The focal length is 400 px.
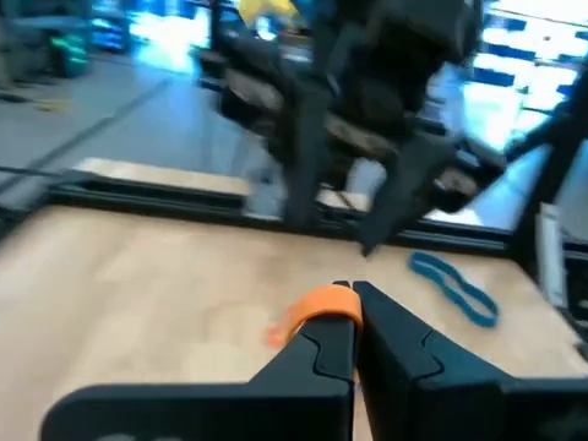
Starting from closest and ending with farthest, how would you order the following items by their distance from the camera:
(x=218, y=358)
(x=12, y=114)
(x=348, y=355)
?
(x=348, y=355) < (x=218, y=358) < (x=12, y=114)

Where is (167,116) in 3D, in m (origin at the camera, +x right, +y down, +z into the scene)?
(-1.156, -0.946, 3.682)

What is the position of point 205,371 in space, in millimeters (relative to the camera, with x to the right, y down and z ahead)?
(-81, 139, 364)

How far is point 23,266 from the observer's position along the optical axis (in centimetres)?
45.4

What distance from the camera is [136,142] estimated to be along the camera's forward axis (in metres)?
3.047

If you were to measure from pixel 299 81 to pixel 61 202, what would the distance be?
1.619 ft

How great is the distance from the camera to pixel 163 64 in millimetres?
5141

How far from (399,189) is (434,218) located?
503 mm

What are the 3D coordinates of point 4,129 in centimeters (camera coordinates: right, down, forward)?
(-207.4, -65.3, 291.2)

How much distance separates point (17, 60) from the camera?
3.876m

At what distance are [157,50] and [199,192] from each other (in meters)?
5.250

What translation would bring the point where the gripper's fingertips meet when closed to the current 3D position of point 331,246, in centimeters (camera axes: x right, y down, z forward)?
(4.1, 1.9, 47.5)

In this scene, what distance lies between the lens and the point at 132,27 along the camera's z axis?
496.9 cm

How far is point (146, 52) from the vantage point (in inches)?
202.80

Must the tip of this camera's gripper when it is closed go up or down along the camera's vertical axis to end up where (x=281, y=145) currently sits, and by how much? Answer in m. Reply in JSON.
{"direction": "up", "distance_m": 0.066}

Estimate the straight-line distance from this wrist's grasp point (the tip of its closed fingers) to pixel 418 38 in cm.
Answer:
16.2

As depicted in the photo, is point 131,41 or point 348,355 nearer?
point 348,355

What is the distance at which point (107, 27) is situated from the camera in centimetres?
488.9

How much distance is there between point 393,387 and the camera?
6.7 cm

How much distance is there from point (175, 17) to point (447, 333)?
555.2 centimetres

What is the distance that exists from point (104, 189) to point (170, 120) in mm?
3249

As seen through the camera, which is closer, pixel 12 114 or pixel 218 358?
pixel 218 358

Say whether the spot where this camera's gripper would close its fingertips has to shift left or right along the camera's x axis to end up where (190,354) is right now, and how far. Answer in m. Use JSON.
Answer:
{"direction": "left", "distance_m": 0.113}

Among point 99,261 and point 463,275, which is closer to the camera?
point 99,261

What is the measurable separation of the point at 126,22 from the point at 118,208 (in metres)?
5.278

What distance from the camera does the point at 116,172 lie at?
66.8 centimetres

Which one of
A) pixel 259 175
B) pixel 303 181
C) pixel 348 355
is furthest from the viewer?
pixel 259 175
